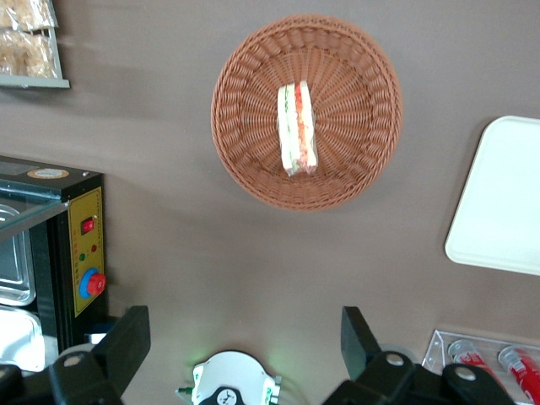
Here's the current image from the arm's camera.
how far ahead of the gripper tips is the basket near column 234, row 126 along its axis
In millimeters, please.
410 millimeters
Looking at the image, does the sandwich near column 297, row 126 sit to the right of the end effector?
yes
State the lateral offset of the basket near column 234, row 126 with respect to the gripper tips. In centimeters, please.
4.8 centimeters to the left
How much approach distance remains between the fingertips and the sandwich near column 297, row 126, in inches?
13.4 inches
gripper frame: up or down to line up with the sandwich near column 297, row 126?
up
